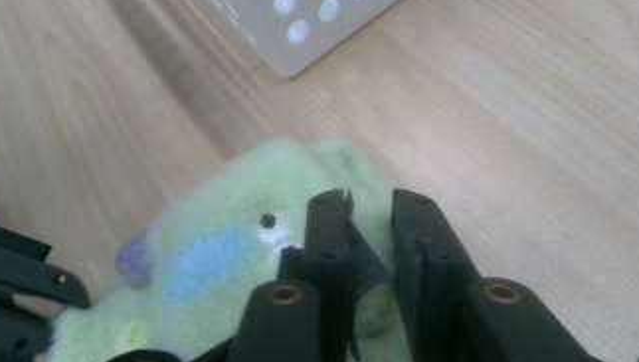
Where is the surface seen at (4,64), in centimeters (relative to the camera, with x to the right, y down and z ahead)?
(-17.9, -6.6, 24.8)

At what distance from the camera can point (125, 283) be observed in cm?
10.5

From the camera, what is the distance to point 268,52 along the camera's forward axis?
0.169 metres

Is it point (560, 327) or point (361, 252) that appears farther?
point (361, 252)

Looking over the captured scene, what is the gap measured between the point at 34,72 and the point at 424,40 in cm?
20.7

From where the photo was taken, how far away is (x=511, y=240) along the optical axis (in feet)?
0.438

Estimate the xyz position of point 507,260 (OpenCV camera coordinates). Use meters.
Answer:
(0.058, 0.025, 0.131)

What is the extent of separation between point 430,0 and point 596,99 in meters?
0.078

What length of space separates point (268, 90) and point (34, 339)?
4.80 inches

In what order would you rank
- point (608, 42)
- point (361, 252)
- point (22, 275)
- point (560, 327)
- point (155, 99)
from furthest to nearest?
point (155, 99) → point (608, 42) → point (22, 275) → point (361, 252) → point (560, 327)

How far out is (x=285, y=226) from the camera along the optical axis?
9.3 cm

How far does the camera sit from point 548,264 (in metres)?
0.127

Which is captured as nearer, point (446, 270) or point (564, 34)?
point (446, 270)

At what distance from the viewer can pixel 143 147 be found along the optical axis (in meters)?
0.193

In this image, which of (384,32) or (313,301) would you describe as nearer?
(313,301)

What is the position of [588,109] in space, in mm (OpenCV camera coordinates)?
(92, -24, 145)

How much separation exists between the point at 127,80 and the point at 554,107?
190 mm

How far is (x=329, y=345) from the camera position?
0.076m

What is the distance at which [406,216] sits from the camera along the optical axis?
0.304 feet

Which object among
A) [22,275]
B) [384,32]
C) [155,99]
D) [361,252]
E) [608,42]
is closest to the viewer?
[361,252]

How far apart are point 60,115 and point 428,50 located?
18.0 cm

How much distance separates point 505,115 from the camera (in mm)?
152
